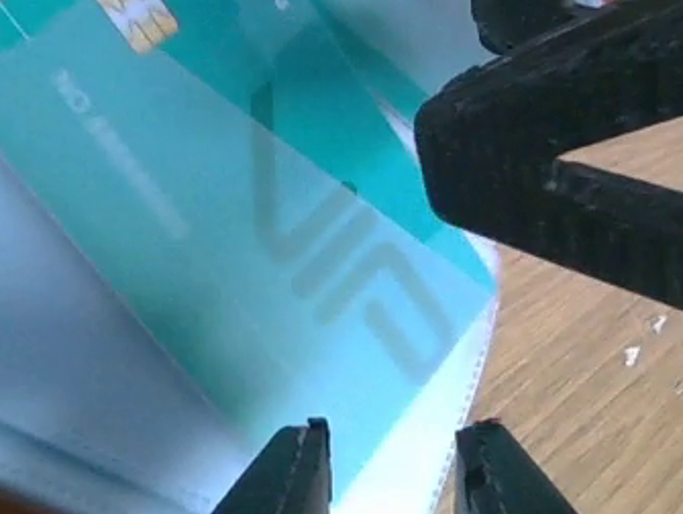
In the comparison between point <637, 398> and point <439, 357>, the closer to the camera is point <439, 357>.
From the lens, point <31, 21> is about 10.4 centimeters away.
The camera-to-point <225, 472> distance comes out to 12.1 centimeters.
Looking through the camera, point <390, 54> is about 13.9 centimeters away.
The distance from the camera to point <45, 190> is 10.7 centimeters.
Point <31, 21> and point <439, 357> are 8.2 centimeters apart.
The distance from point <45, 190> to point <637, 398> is 14.2 centimeters.
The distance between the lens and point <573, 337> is 17.6 centimeters.
